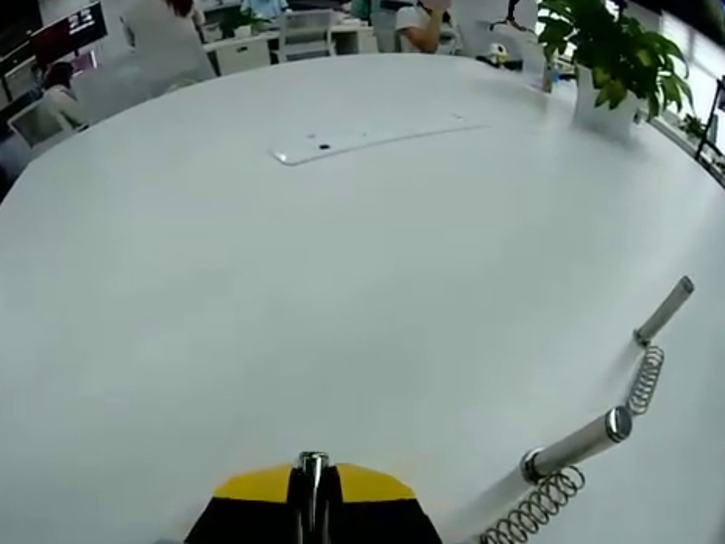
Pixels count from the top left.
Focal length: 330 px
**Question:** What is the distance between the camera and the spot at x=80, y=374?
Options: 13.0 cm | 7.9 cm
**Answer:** 13.0 cm

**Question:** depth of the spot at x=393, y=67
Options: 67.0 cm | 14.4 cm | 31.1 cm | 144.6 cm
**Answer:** 67.0 cm

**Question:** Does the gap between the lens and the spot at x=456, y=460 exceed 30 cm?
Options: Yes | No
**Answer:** No

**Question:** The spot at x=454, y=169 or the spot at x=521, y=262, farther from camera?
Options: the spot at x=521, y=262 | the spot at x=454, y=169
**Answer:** the spot at x=454, y=169

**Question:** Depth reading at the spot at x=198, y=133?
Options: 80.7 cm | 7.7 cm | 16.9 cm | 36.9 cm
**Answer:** 36.9 cm

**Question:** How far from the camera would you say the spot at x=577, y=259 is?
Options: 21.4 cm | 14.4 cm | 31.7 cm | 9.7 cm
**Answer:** 21.4 cm

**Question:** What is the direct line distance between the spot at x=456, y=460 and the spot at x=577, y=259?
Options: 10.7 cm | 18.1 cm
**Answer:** 18.1 cm

